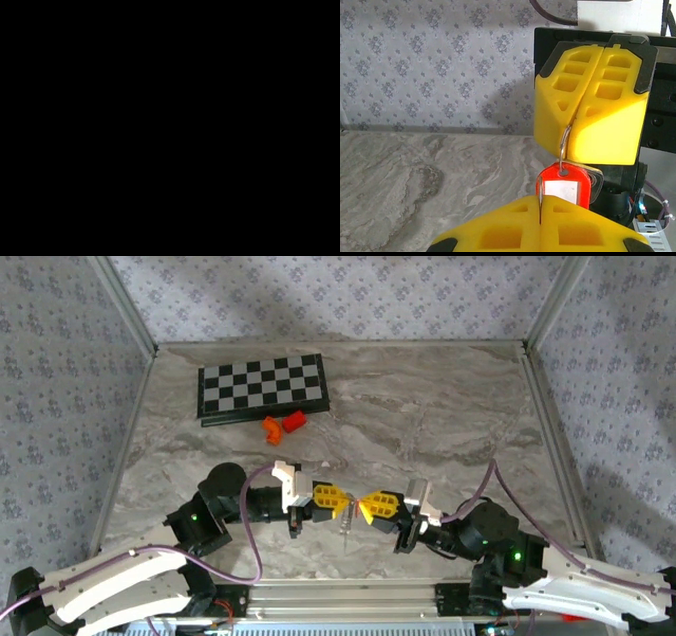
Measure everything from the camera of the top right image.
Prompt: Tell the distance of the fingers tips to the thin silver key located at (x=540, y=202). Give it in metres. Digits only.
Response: 0.012

